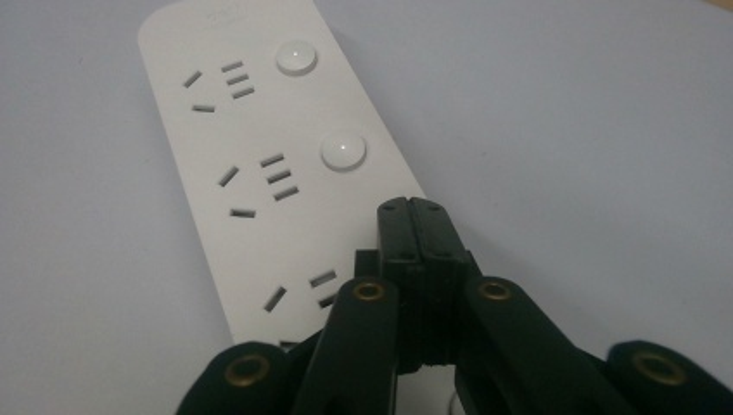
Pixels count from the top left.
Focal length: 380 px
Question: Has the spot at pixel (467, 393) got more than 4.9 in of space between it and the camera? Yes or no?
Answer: No.

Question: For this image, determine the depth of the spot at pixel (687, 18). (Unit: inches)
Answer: ~7.5 in.

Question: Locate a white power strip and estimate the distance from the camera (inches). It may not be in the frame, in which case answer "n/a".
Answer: (261, 165), 4.7 in

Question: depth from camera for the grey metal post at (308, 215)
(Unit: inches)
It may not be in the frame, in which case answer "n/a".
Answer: n/a

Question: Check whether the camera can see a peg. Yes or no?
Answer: No.

